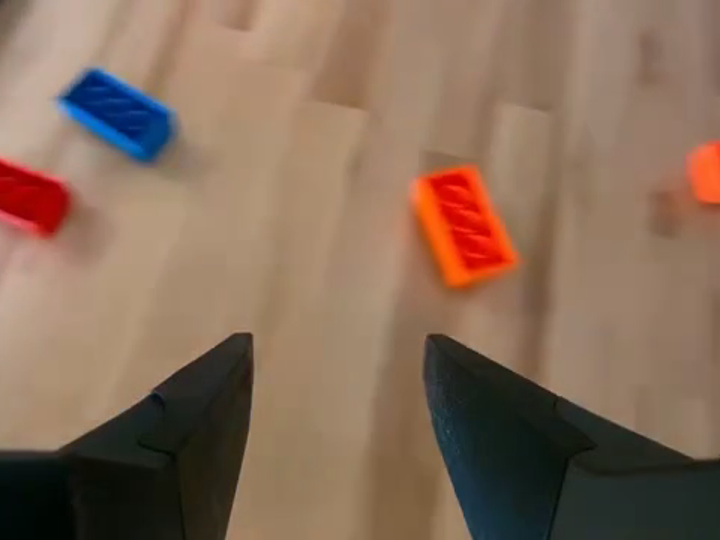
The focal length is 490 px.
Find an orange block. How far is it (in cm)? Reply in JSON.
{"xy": [464, 225], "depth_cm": 27.1}
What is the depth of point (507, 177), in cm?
30.3
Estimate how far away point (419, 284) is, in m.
0.279
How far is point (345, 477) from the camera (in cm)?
24.5
